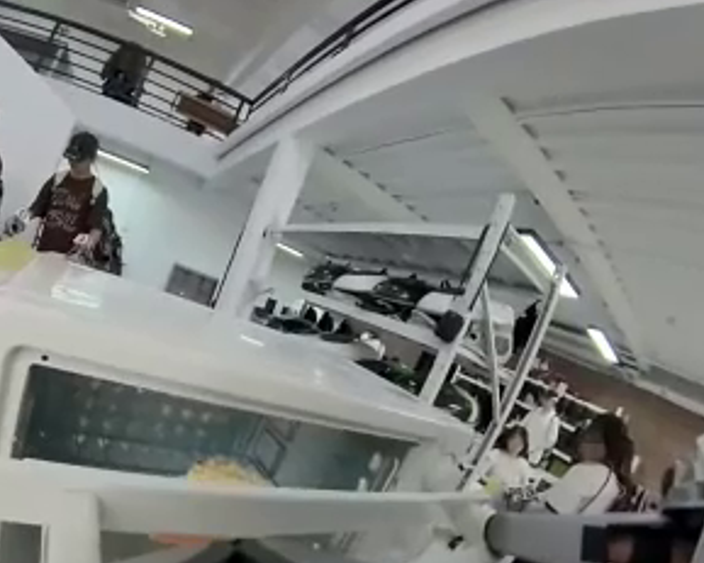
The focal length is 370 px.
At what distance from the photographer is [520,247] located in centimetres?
162.4

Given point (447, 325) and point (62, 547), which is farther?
point (447, 325)

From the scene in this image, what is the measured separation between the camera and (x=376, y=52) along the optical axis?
2.310 m

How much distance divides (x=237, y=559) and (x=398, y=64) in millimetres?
2502

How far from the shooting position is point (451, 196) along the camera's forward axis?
3.908 metres

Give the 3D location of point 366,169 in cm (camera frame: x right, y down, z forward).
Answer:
(18.0, -119.4, 408.4)

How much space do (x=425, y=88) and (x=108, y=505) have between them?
2.370 metres

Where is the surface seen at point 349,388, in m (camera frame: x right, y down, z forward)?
(0.000, 0.077, 0.263)

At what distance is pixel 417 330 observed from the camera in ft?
4.902

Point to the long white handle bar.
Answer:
(276, 508)

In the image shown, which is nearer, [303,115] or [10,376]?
[10,376]

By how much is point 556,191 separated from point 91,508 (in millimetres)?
3390

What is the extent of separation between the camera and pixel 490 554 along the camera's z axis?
190 millimetres

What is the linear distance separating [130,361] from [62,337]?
0.108ft

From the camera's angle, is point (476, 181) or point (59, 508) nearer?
point (59, 508)

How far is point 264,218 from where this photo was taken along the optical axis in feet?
10.202

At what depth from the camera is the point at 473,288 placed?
4.559ft

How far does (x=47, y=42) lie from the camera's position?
3328 millimetres
